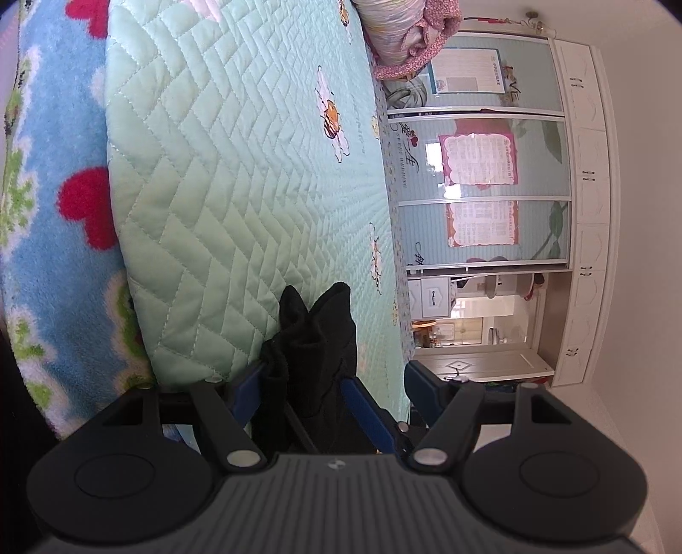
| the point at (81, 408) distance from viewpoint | 0.076 meters. |
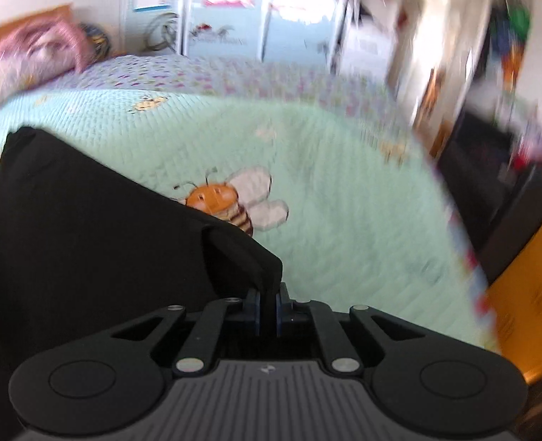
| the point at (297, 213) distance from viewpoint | 0.297 meters. |
